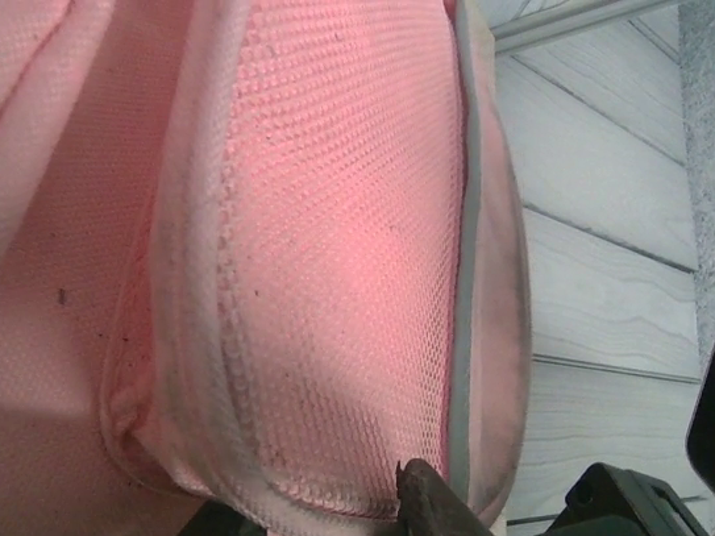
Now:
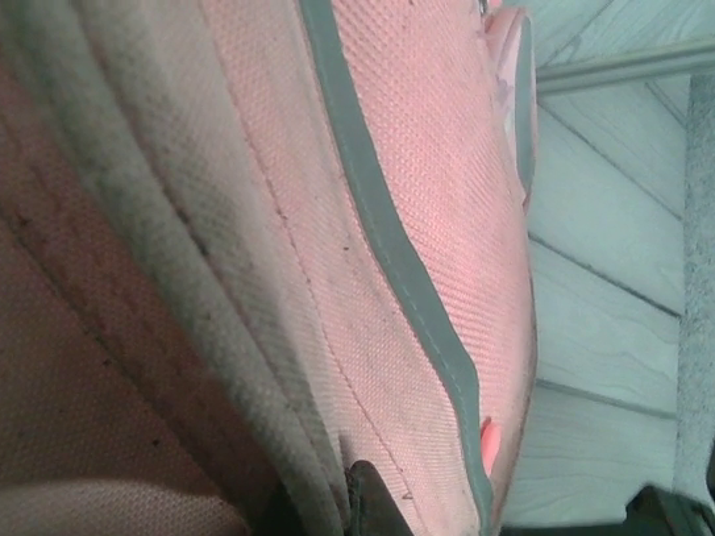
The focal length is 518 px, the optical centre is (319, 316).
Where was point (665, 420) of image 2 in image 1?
[689, 386]
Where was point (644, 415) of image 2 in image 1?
[664, 383]
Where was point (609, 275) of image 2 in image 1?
[610, 236]
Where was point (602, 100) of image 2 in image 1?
[583, 46]
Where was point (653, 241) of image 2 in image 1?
[655, 193]
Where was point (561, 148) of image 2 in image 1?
[544, 103]
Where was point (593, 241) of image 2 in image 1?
[589, 201]
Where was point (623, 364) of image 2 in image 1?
[636, 330]
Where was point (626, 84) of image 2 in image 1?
[607, 25]
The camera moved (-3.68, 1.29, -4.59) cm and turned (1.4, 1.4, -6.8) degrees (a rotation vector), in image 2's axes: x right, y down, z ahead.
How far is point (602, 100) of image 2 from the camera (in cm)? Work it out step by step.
Match in image 1: (583, 46)
Lens distortion: small
Without the rotation = (583, 46) rotated by (-1.4, -1.4, 6.8) degrees = (593, 97)
Disparity in x = 593 - 602 = -9 px, too small to triangulate
Depth by eye ≈ 71.9 cm
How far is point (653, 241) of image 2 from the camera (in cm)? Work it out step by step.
Match in image 1: (655, 193)
Lens distortion: small
Without the rotation = (655, 193) rotated by (-1.4, -1.4, 6.8) degrees = (647, 247)
Disparity in x = 647 - 653 = -6 px, too small to triangulate
Depth by eye ≈ 67.6 cm
